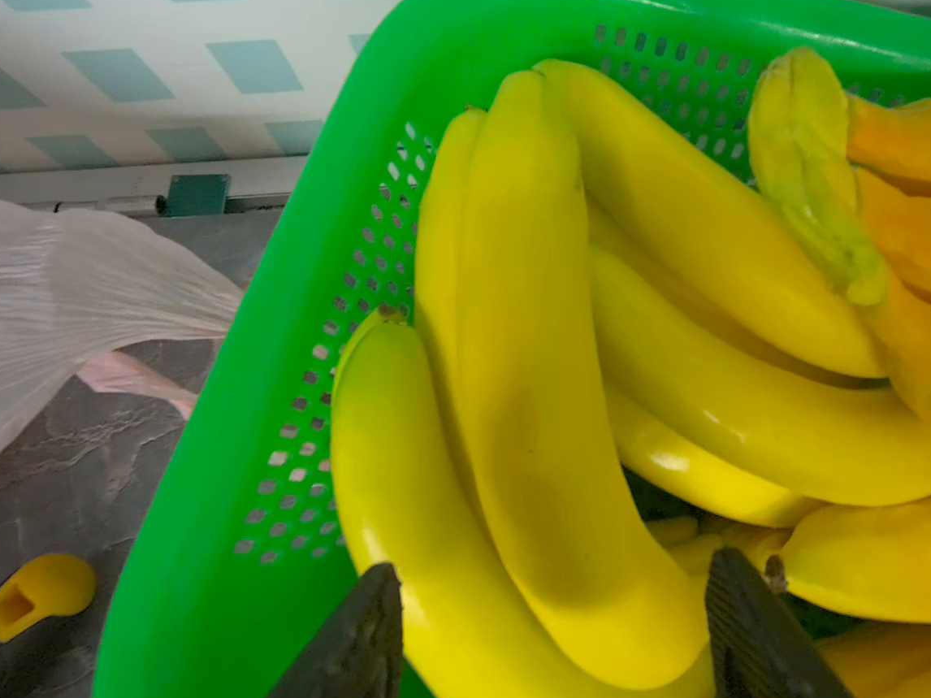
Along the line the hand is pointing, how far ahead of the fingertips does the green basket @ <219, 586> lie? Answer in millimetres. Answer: The green basket @ <219, 586> is 27 millimetres ahead.
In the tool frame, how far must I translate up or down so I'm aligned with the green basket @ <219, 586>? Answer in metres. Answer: It's 0.030 metres down.
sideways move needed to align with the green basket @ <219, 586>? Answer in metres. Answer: Something like 0.081 metres to the left.
